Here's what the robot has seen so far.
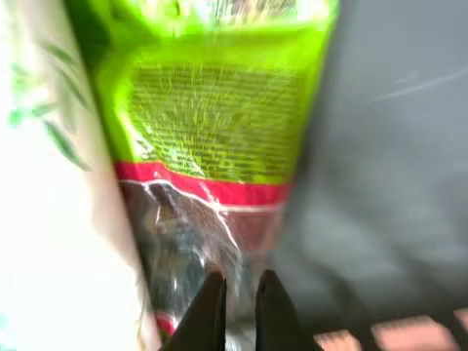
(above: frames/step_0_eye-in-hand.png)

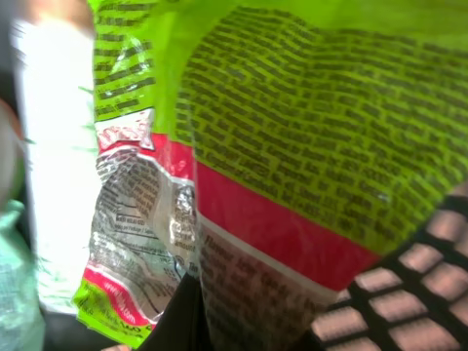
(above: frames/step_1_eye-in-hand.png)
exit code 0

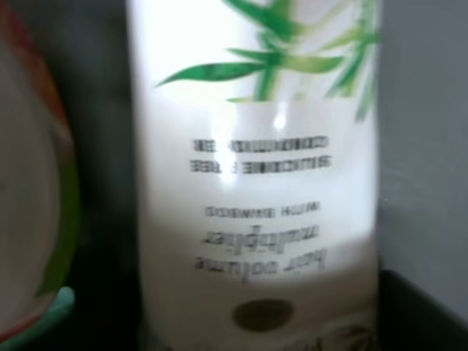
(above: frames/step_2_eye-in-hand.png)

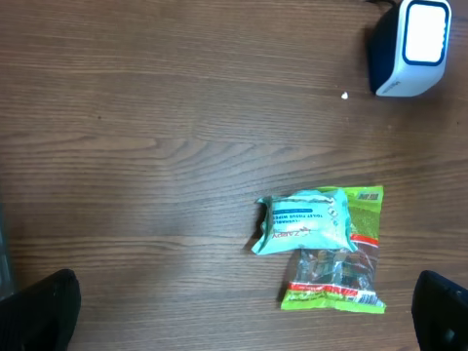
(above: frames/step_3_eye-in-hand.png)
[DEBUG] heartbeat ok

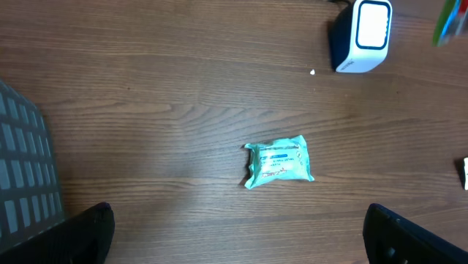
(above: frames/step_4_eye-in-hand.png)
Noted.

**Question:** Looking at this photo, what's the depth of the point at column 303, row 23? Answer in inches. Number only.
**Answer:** 19.5

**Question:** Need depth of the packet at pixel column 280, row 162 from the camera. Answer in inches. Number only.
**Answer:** 15.4

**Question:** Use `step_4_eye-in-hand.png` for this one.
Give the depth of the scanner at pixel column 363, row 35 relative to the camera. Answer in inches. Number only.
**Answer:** 17.2

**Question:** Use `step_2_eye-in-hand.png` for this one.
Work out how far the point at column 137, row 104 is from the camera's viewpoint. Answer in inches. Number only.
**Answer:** 2.9

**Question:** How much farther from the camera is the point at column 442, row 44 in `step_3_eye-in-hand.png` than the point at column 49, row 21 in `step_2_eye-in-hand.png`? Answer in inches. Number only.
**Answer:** 13.2

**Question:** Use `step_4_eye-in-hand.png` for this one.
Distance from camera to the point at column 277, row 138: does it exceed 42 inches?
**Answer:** No

